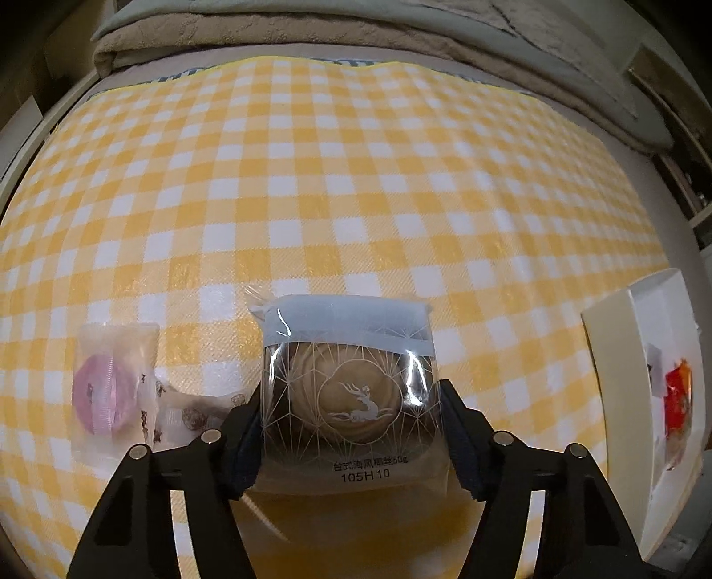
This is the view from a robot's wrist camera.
**Question:** Please report the distance between the lens and the wrapped round pastry located at 351,392. In centimeters, please. Digits only.
**Answer:** 9.5

**Question:** How far do you reckon the spot at 143,423 is from the wrapped round pastry located at 351,392, in centimeters? Digits only.
**Answer:** 9.4

**Question:** Estimate the camera's range to the spot at 331,463. In centimeters, please. Digits only.
**Answer:** 8.7

**Question:** Let me know the depth of the spot at 143,423. In centimeters, please. Digits only.
**Answer:** 9.5

**Question:** For this image, determine the depth of the spot at 285,318. In centimeters, please. Digits only.
**Answer:** 10.3

